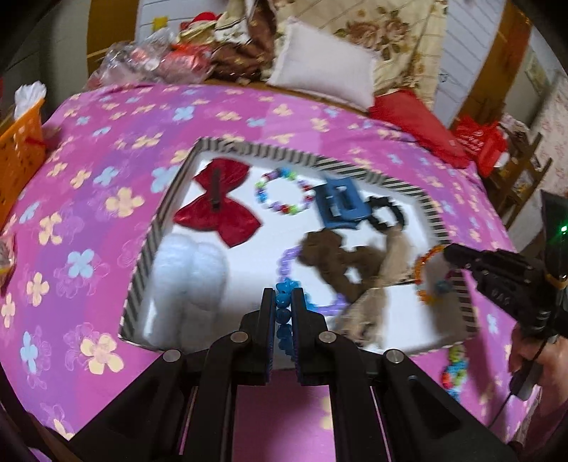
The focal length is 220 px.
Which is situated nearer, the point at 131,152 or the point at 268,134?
the point at 131,152

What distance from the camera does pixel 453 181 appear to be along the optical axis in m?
0.46

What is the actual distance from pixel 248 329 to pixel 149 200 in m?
0.19

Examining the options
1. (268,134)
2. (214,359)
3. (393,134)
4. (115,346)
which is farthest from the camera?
(393,134)

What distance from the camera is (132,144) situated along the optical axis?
0.822 feet

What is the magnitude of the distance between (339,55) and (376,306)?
2.883 feet

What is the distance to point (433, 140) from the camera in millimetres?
536

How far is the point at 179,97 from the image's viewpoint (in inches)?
14.64

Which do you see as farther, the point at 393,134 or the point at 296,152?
the point at 393,134

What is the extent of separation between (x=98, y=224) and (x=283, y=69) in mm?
740

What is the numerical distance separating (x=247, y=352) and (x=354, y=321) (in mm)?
99

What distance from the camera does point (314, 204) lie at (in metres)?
0.25

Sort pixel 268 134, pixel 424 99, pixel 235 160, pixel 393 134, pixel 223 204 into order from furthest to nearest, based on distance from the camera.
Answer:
pixel 424 99 > pixel 393 134 > pixel 268 134 > pixel 235 160 > pixel 223 204

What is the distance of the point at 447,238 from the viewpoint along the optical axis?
0.23 m

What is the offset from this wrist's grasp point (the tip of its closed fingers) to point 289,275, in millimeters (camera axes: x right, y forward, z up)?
(4, 59, 3)

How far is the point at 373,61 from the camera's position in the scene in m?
0.65

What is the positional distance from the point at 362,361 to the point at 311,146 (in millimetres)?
319

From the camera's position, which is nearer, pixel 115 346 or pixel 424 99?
pixel 115 346

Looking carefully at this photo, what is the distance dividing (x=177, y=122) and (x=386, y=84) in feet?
2.88

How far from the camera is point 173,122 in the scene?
301 mm

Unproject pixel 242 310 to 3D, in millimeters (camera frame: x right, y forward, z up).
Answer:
(-33, 163, -56)

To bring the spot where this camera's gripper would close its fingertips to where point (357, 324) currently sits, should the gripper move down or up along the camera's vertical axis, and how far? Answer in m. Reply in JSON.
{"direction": "down", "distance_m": 0.027}

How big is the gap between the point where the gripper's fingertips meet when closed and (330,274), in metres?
0.07

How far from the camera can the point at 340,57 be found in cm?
59.5

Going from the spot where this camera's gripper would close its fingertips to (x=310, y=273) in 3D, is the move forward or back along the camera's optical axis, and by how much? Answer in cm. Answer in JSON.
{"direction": "forward", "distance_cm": 6.6}

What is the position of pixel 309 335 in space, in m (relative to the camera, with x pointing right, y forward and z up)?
(0.010, 0.080, -0.038)

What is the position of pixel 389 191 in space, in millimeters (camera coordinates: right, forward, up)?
(152, 285, 68)
